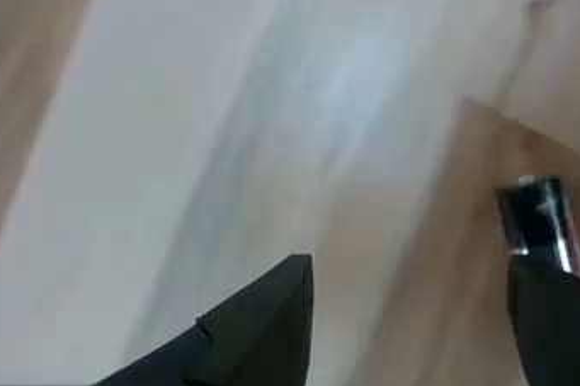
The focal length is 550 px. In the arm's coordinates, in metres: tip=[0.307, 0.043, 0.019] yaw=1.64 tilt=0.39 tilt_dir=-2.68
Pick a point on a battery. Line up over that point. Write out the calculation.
Battery: at (540, 216)
Where the gripper would land: (417, 271)
Offset right in the picture ≈ 0.026 m
Offset up in the picture ≈ 0.013 m
Picture right, in the arm's axes = (cos(yaw), sin(yaw)) = (cos(1.64), sin(1.64)) = (-0.069, 0.998)
Picture up, in the arm's axes = (-sin(yaw), cos(yaw)) = (-0.998, -0.069)
Move = offset right × picture right + offset up × picture up = 0.026 × (-0.069, 0.998) + 0.013 × (-0.998, -0.069) = (-0.015, 0.025) m
New position = tip + move = (0.307, 0.043) + (-0.015, 0.025) = (0.292, 0.068) m
Distance to move = √((-0.015)² + 0.025²) = 0.029 m
Lined up already (within 0.02 m)? 0.029 ≥ 0.02, so no
